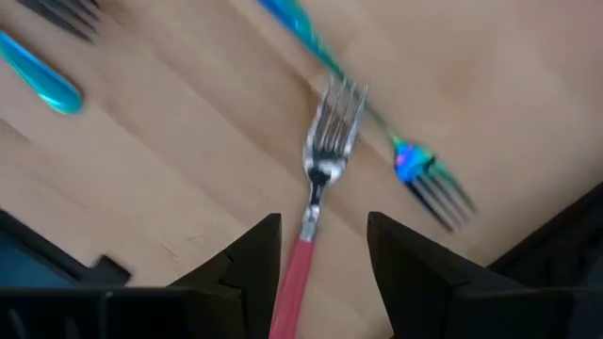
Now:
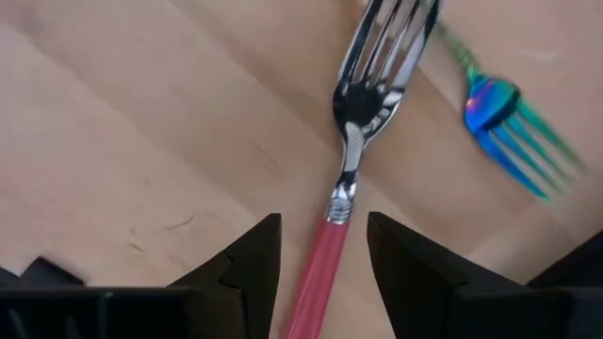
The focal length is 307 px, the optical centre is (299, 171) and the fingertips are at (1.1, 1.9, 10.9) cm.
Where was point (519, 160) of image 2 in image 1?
[435, 203]
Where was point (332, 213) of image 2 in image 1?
[303, 233]
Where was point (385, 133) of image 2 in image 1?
[341, 179]
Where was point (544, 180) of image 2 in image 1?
[451, 218]
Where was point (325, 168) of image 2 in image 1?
[299, 201]
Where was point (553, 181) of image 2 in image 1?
[457, 219]
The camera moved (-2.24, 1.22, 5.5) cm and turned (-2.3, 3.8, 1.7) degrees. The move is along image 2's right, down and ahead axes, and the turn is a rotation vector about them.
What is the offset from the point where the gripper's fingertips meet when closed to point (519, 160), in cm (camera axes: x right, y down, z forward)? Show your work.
In image 1: (435, 203)
Lens distortion: small
Without the rotation = (435, 203) rotated by (2.3, -3.8, -1.7) degrees = (412, 186)
Disparity in x = 412 - 519 = -107 px
Pixels from centre = 412 - 299 = 113 px
Depth = (focal length * move right - pixels from centre * move ahead) / disparity = (307 * (-2.24) - 113 * 5.5) / (-107) = (-687.68 - 621.5) / (-107) = -1309.18 / (-107) = 12.2 cm
Right of the camera ≈ 8.9 cm
Down from the camera ≈ -0.4 cm
Offset = (right, down, depth) - fingertips = (8.9, -0.4, 12.2) - (1.1, 1.9, 10.9) = (7.8, -2.3, 1.3) cm
Is that point where the fingertips would close? no
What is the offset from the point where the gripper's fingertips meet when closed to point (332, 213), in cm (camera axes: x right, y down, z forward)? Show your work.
In image 1: (303, 233)
Lens distortion: small
Without the rotation = (303, 233) rotated by (2.3, -3.8, -1.7) degrees = (284, 220)
Disparity in x = 284 - 332 = -48 px
Pixels from centre = 284 - 299 = -15 px
Depth = (focal length * move right - pixels from centre * move ahead) / disparity = (307 * (-2.24) - (-15) * 5.5) / (-48) = (-687.68 - (-82.5)) / (-48) = -605.18 / (-48) = 12.6 cm
Right of the camera = (x - centre x) * depth / focal length = (332 - 299) * 12.6 / 307 = 1.4 cm
Down from the camera = (y - centre y) * depth / focal length = (213 - 171) * 12.6 / 307 = 1.7 cm
Offset = (right, down, depth) - fingertips = (1.4, 1.7, 12.6) - (1.1, 1.9, 10.9) = (0.3, -0.2, 1.7) cm
Is that point where the fingertips would close? no
